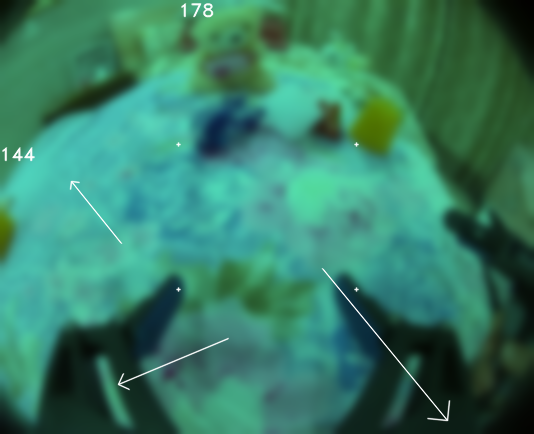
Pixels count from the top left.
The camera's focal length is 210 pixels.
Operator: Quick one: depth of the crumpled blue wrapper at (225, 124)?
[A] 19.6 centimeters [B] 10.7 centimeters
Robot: [A] 19.6 centimeters
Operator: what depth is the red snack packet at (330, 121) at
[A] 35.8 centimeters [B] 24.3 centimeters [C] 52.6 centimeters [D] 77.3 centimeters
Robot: [B] 24.3 centimeters
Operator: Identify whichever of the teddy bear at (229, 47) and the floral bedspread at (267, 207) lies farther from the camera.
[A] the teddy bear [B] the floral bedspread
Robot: [A] the teddy bear
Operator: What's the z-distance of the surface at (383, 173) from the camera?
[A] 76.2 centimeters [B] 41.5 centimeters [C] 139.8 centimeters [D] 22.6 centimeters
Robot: [D] 22.6 centimeters
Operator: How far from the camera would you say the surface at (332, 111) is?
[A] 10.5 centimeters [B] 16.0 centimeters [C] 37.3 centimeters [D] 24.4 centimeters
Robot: [D] 24.4 centimeters
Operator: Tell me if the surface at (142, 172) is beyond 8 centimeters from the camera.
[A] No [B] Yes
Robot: [B] Yes
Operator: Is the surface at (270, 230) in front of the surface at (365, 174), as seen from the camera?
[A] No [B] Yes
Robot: [B] Yes
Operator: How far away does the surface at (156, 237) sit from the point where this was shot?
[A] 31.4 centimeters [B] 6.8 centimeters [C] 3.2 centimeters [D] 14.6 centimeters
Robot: [D] 14.6 centimeters
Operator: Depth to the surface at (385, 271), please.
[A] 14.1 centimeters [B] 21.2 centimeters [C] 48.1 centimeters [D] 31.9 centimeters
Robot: [A] 14.1 centimeters
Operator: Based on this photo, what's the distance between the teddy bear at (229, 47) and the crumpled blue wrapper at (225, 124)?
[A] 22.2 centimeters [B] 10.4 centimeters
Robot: [A] 22.2 centimeters
